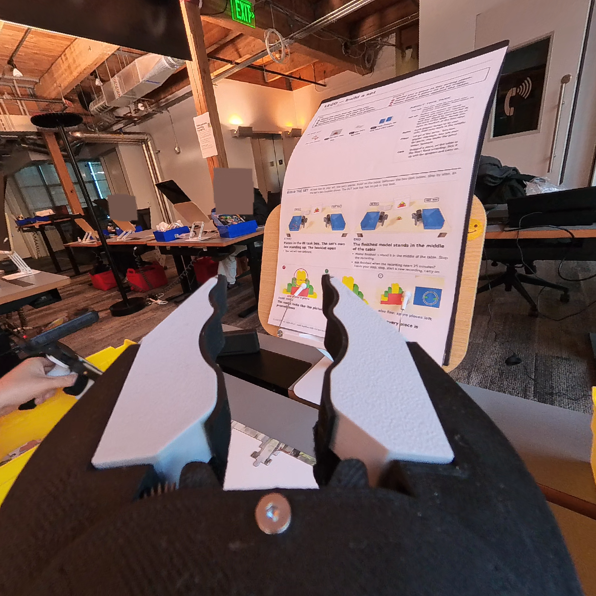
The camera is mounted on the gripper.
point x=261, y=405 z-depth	557 mm
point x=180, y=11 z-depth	2933 mm
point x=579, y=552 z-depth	310 mm
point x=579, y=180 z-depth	3382 mm
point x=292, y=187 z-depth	513 mm
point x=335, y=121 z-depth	515 mm
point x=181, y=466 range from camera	63 mm
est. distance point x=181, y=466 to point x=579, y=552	440 mm
